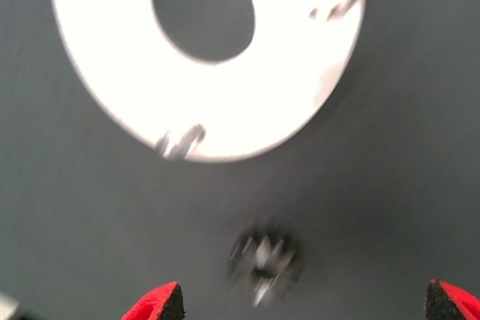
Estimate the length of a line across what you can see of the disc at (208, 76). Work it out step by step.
Physical size ≈ 13.0 cm
Edge pixels: (80, 76), (339, 76)
Apparent size = 339 - 80 = 259 px
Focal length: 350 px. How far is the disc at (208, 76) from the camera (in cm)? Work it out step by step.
Depth = focal length * physical size / apparent size = 350 * 13.0 / 259 = 17.6 cm
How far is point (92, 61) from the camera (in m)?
0.164
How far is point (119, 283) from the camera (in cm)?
23.9
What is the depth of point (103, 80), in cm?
16.8
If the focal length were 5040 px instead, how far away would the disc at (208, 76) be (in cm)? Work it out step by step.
Depth = focal length * physical size / apparent size = 5040 * 13.0 / 259 = 253.0 cm
